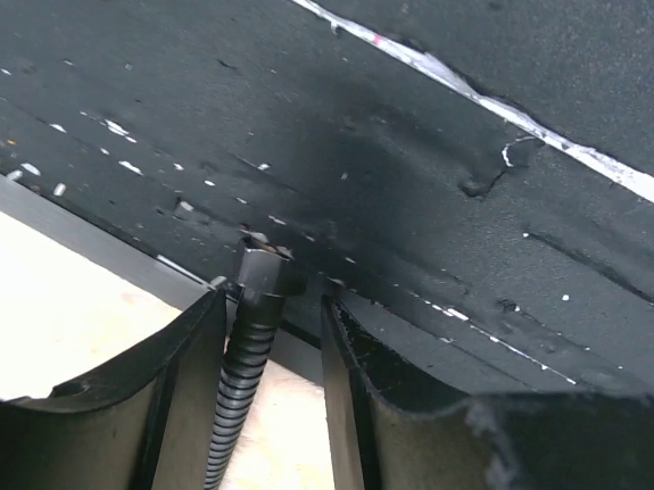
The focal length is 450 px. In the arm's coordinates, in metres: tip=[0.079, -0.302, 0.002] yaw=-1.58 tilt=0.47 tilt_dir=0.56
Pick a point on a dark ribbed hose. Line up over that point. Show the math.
Dark ribbed hose: pixel (258, 310)
Where the gripper would land: (272, 302)
Offset right in the image ≈ 0.000 m
Offset up in the image ≈ 0.006 m
Image right, in the arm's axes = (cos(yaw), sin(yaw)) = (cos(-1.58), sin(-1.58)) = (-0.009, -1.000)
Image up, in the arm's axes = (-sin(yaw), cos(yaw)) = (1.000, -0.009)
Move = offset right × image right + offset up × image up = 0.000 × (-0.009, -1.000) + 0.006 × (1.000, -0.009) = (0.006, 0.000) m
New position = tip + move = (0.079, -0.302) + (0.006, 0.000) = (0.085, -0.302) m
Length of the move = √(0.006² + 0.000²) = 0.006 m
Already lined up (within 0.02 m)? 0.006 < 0.02, so yes
